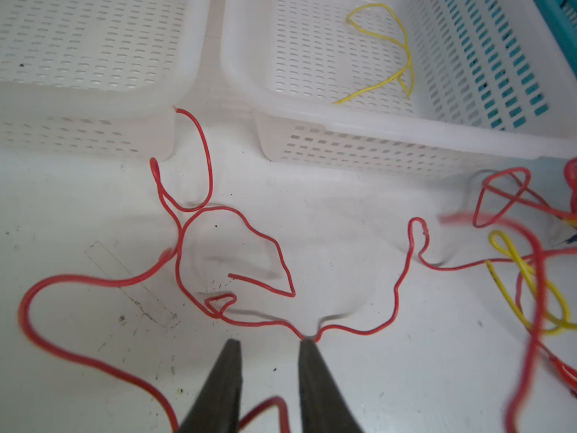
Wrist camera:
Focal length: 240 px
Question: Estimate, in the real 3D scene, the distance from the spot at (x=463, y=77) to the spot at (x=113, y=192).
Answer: 360mm

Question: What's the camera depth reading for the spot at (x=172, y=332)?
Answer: 171mm

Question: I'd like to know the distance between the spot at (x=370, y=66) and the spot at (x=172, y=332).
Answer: 350mm

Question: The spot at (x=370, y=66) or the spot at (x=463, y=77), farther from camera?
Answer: the spot at (x=370, y=66)

